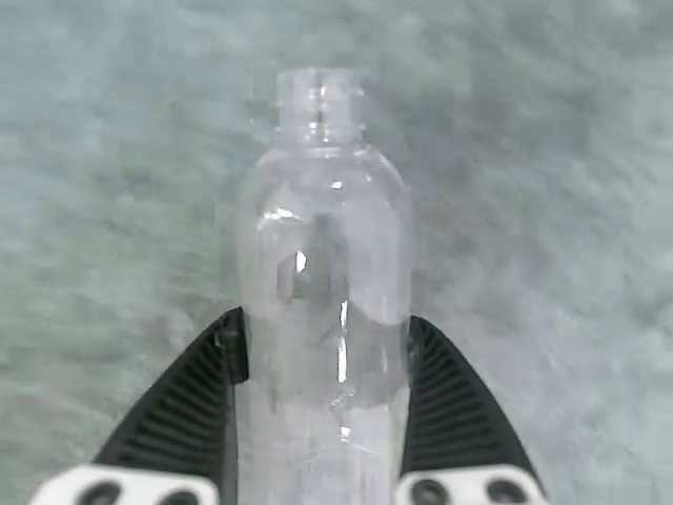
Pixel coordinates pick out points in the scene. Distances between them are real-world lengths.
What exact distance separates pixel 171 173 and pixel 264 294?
4.2 centimetres

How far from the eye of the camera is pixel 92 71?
0.123 m

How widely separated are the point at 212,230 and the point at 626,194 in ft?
0.429

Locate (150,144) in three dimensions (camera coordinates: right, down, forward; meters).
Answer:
(-0.053, -0.030, 0.130)

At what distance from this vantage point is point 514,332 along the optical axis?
0.162 metres

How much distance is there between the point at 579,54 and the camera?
14.0 cm

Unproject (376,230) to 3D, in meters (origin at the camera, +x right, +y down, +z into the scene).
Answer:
(0.009, -0.006, 0.133)

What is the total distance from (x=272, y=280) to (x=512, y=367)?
9.1 cm

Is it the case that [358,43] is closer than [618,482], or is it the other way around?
[358,43]

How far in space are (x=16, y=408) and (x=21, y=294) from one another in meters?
0.038

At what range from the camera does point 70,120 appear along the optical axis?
126mm

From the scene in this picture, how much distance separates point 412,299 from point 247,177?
0.065 m

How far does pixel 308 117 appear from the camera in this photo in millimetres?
127

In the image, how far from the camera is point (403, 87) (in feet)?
0.444

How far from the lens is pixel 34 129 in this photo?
125 millimetres

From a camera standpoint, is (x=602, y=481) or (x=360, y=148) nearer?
(x=360, y=148)

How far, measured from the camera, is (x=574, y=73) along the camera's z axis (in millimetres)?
141

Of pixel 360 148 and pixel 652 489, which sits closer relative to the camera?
pixel 360 148

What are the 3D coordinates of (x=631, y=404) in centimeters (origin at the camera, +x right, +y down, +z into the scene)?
(10.6, 5.6, 17.7)

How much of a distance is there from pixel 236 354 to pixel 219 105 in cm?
6.7

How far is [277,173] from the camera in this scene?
0.414ft
